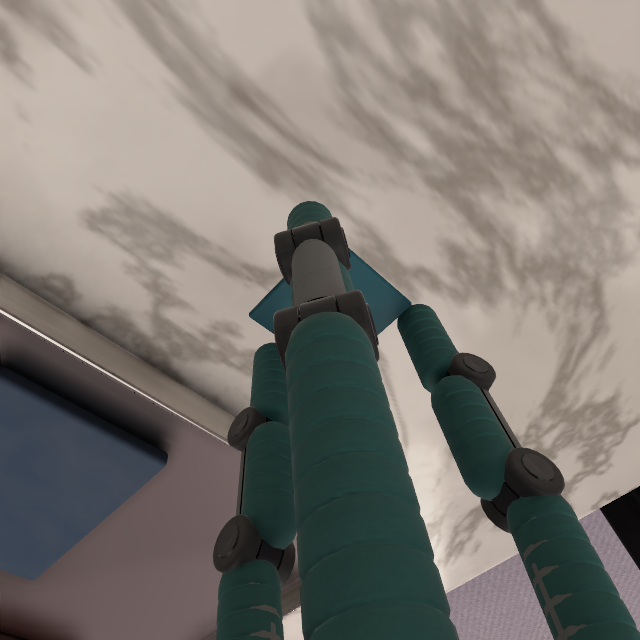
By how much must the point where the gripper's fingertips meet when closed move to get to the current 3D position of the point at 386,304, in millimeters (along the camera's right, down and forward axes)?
(19, -7, 11)

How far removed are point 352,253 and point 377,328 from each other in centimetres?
3.4

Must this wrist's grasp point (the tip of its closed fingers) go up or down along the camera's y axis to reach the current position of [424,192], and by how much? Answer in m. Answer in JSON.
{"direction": "up", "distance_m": 0.074}

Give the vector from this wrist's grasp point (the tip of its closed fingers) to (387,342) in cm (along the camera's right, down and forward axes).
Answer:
(4.1, 1.5, 16.2)

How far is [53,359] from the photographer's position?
0.313m

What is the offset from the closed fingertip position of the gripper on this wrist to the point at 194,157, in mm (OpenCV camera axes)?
(-73, -88, 85)

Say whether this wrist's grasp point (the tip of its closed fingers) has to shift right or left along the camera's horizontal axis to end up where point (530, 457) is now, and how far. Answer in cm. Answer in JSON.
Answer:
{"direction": "right", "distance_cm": 4.8}

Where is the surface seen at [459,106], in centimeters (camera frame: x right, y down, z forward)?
(7.4, -11.3, 25.8)

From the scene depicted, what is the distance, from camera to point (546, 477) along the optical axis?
120mm

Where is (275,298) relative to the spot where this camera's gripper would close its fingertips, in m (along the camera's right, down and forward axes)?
(-0.023, -0.009, 0.005)

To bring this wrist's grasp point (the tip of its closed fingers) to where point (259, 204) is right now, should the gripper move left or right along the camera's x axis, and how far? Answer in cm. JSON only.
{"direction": "left", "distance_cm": 4.1}

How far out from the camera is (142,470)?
1.162 ft

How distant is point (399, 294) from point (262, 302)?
0.170 ft

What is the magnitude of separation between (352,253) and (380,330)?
3.6cm

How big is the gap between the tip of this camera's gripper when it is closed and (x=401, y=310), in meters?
0.029

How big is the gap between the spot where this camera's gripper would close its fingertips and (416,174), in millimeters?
139

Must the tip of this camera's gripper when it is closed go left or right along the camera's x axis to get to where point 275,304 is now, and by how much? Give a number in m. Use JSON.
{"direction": "left", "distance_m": 0.023}

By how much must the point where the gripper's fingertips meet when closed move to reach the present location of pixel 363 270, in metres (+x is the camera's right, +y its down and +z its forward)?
(0.010, -0.019, 0.002)

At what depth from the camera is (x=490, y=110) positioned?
0.260m

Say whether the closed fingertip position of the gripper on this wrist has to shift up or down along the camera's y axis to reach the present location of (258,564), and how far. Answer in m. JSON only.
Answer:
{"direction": "down", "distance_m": 0.061}
